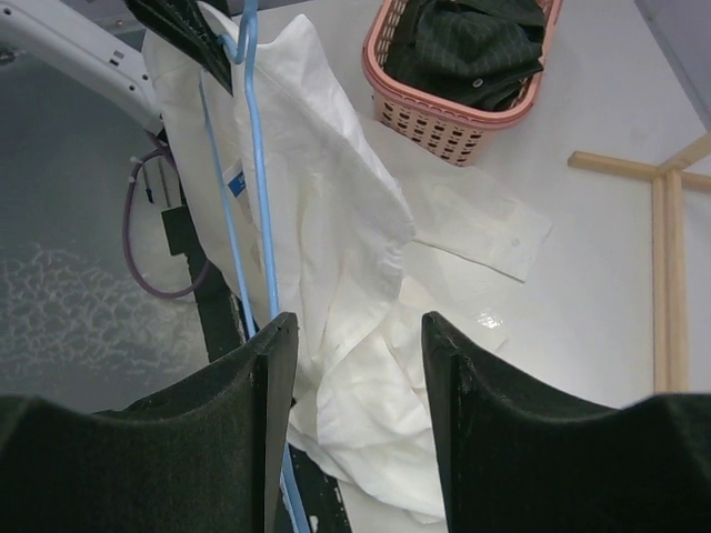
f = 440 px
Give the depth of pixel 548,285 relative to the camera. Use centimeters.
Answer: About 60.3 cm.
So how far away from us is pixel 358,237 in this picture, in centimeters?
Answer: I'd estimate 37.2 cm.
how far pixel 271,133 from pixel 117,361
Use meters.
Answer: My estimate is 0.420 m.
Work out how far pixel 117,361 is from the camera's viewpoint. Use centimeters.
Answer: That's 54.1 cm.
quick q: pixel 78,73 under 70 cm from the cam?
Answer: yes
